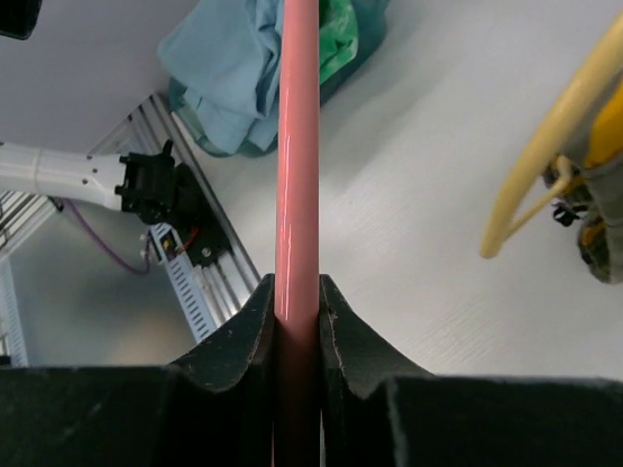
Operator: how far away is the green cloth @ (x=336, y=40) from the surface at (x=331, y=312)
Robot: 50.3 cm
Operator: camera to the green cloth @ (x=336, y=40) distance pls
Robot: 53.8 cm
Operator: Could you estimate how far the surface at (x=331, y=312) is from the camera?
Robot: 10.6 cm
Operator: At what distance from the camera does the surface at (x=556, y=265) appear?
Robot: 46.8 cm
